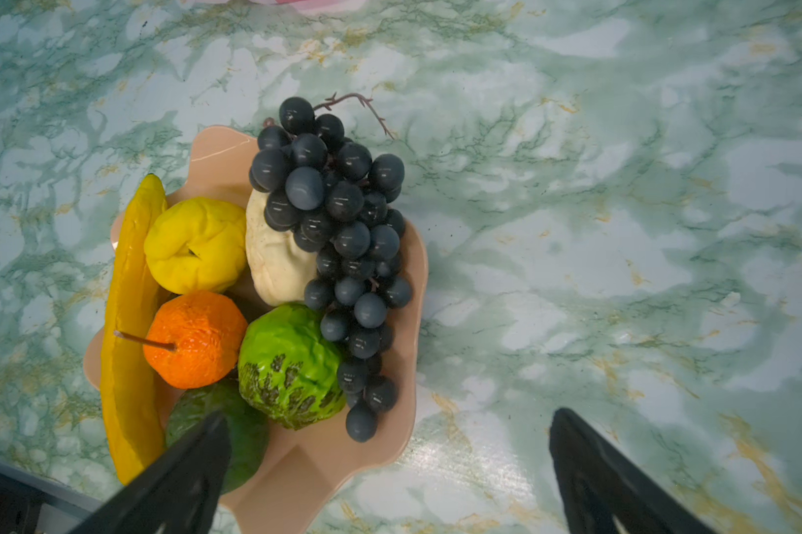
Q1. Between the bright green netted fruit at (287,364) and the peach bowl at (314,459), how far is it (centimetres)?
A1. 7

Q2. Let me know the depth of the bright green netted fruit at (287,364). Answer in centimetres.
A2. 18

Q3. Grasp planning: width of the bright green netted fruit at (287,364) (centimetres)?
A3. 6

